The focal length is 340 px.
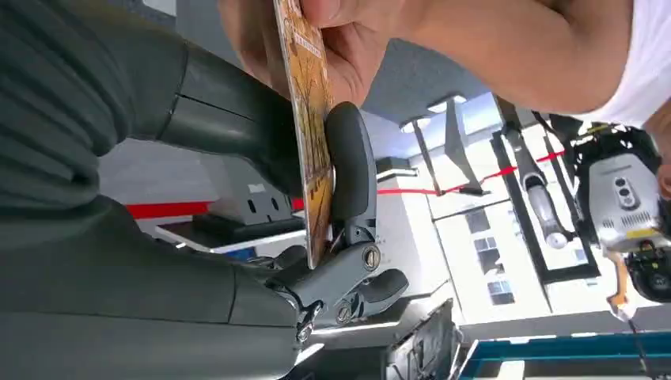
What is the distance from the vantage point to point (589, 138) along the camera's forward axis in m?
1.522

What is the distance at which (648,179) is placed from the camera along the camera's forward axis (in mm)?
1291

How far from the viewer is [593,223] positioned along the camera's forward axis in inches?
55.27

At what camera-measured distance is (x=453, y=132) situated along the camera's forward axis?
3.447 meters

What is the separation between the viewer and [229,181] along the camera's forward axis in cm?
108.4

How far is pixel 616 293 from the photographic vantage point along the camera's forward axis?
1375mm

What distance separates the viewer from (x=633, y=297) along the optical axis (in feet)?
4.481

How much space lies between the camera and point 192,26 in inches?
46.25

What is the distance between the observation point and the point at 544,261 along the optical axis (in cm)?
524.9
